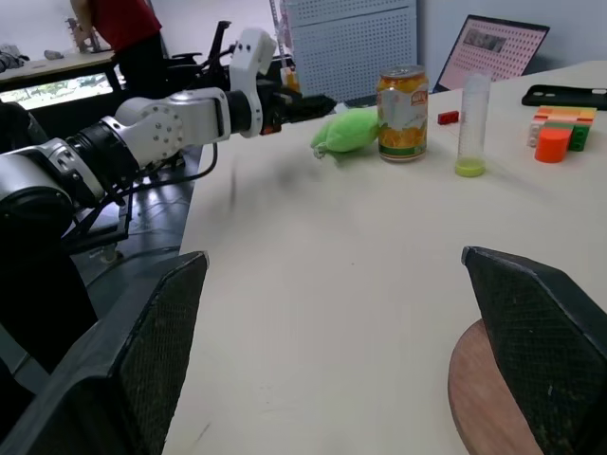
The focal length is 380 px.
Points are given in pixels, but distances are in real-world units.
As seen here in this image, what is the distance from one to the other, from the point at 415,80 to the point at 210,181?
0.974 feet

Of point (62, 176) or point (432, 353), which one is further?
point (62, 176)

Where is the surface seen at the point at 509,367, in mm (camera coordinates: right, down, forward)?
(46, 31, 81)

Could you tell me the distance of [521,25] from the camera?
0.824 m

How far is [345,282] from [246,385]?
119 mm

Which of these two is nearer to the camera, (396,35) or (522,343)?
(522,343)

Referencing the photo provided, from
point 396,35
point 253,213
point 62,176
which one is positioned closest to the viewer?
point 62,176

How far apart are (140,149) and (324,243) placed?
0.669 ft

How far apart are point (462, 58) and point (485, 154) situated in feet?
2.129

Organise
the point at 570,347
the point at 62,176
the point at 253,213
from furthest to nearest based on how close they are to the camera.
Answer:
the point at 253,213, the point at 62,176, the point at 570,347

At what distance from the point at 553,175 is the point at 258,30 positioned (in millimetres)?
361

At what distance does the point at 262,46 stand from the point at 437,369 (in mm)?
345

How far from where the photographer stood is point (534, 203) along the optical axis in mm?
380

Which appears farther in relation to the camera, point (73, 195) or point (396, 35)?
point (396, 35)

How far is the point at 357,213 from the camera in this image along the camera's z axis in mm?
411

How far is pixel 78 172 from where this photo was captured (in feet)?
1.096

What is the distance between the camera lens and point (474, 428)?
19.7 centimetres

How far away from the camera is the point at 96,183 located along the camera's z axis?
1.134 feet

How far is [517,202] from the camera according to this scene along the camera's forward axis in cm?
38.7

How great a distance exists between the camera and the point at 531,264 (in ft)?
0.260

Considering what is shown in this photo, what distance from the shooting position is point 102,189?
352 millimetres

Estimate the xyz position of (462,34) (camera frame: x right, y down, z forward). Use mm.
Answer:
(443, -524, 1006)

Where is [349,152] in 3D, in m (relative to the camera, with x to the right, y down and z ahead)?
(0.072, -0.108, 0.538)
